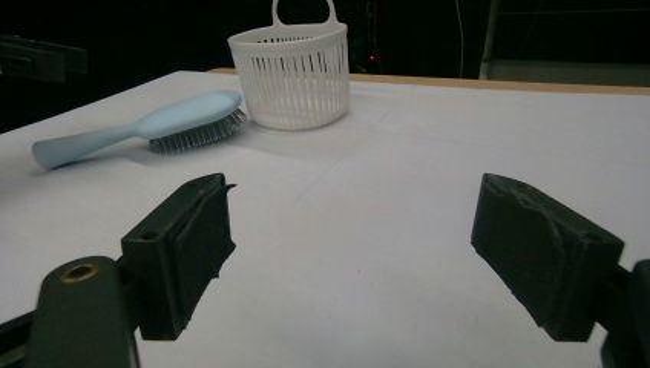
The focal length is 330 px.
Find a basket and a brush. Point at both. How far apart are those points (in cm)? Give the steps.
Basket: pixel (290, 57), depth ≈ 31.5 cm
Brush: pixel (195, 121), depth ≈ 33.7 cm
Difference in the image plane ≈ 11.4 cm
Depth difference = 33.7 - 31.5 = 2.2 cm
Distance = √(difference in the image plane² + depth difference²) = √(11.4² + 2.2²) = 11.6 cm
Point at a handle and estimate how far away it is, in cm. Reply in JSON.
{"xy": [57, 151], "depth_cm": 34.5}
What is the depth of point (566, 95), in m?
0.364
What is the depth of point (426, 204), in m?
0.233
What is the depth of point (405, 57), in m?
1.794
